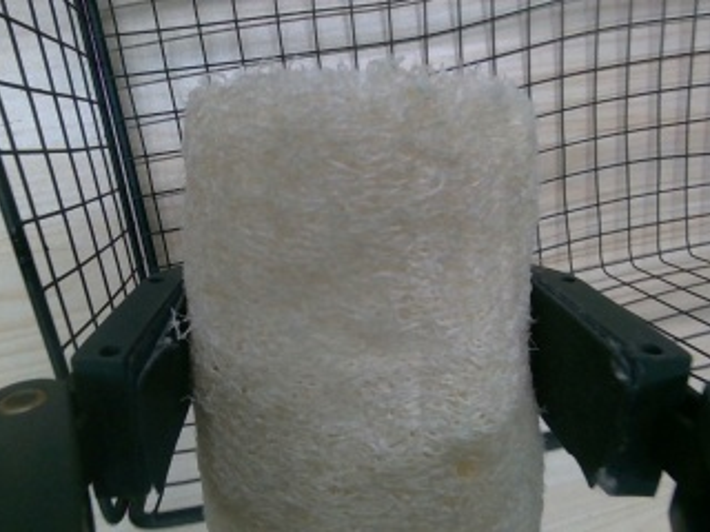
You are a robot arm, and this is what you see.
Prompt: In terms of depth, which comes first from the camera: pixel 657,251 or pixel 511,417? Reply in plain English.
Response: Depth-wise, of pixel 657,251 and pixel 511,417, the nearer is pixel 511,417.

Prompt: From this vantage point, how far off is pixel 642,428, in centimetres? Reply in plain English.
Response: Relative to the camera, pixel 642,428 sits at a depth of 7.0 cm.

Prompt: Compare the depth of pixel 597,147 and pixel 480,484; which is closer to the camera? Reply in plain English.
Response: Looking at pixel 597,147 and pixel 480,484, the camera sits closer to pixel 480,484.

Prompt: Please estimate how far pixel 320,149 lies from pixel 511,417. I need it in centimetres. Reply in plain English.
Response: A straight line from pixel 320,149 to pixel 511,417 would be 5.0 cm long.

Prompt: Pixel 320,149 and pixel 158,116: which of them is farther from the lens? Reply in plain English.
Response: When pixel 320,149 and pixel 158,116 are compared by camera distance, the farther is pixel 158,116.

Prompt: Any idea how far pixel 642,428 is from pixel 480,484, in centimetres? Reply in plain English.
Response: Going straight from pixel 642,428 to pixel 480,484 covers 2.4 cm.

